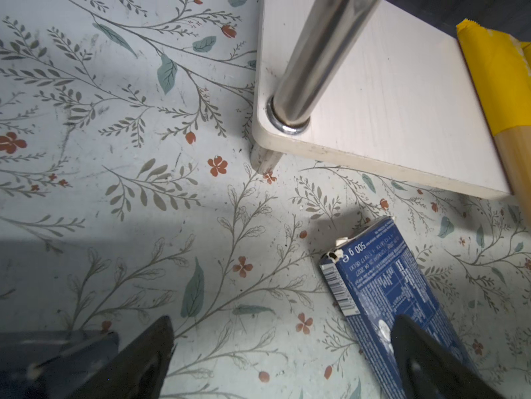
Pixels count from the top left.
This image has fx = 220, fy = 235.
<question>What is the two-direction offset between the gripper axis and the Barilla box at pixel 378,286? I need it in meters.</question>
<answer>Right: 0.071 meters / down: 0.040 meters.</answer>
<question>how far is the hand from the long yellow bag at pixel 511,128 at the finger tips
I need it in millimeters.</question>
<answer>~281 millimeters.</answer>
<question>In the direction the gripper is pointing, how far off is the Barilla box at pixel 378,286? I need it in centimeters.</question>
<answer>~5.8 centimeters.</answer>
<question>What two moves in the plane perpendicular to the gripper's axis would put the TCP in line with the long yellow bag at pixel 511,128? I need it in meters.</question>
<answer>Right: 0.225 meters / up: 0.048 meters.</answer>
